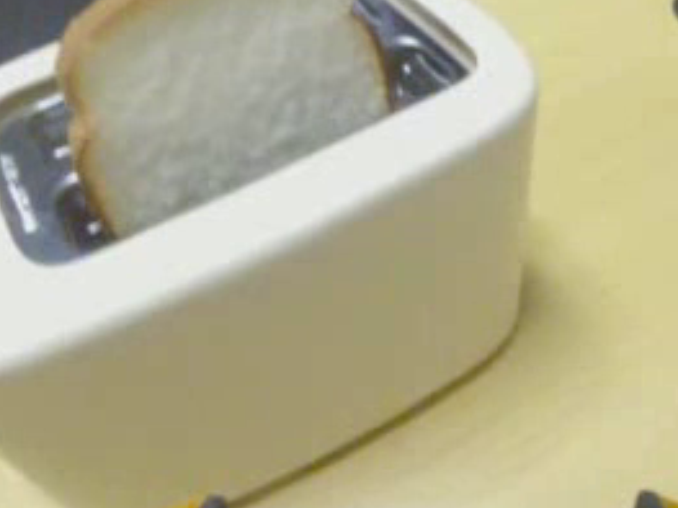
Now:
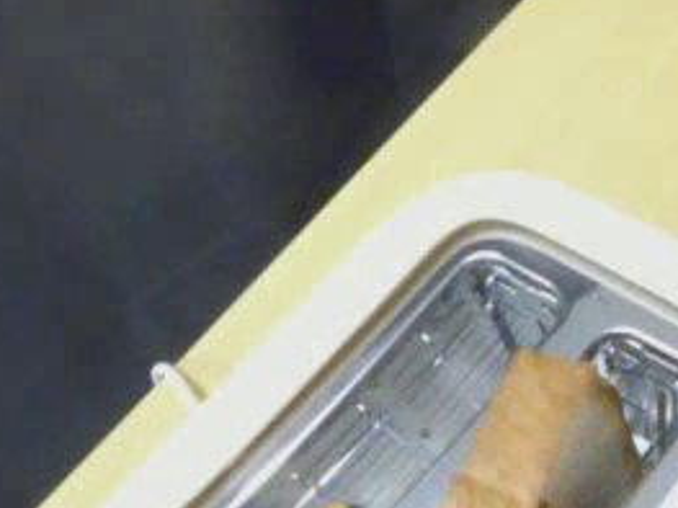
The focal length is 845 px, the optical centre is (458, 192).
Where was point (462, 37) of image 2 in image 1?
out of view
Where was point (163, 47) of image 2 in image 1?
out of view
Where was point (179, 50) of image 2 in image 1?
out of view
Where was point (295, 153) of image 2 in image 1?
hidden
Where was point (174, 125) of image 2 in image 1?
out of view
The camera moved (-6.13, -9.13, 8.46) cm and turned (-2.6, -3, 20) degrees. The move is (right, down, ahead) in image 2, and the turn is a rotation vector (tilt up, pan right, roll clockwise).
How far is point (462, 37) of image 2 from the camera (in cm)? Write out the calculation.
Same point in image 1: out of view, so can't triangulate
Depth by eye ≈ 69.6 cm
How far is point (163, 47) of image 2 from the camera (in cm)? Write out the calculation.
Same point in image 1: out of view, so can't triangulate
Depth by eye ≈ 49.9 cm
